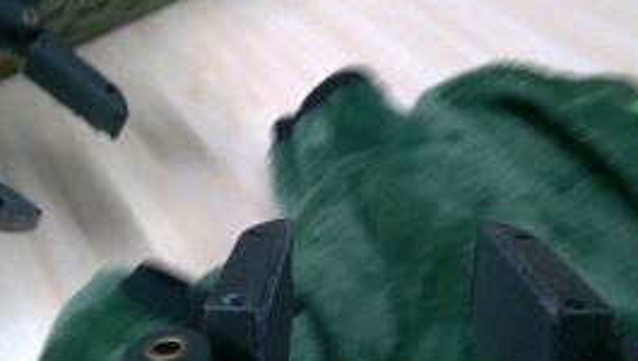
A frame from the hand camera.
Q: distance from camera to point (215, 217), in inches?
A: Approximately 9.0 inches.
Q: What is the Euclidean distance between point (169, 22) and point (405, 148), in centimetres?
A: Approximately 21.2 centimetres.
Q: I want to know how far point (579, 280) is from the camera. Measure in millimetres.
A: The depth is 74 millimetres.
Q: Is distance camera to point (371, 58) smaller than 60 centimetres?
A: Yes.
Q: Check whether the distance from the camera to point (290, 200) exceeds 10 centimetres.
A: Yes.
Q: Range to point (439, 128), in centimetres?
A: Depth: 18.6 centimetres.
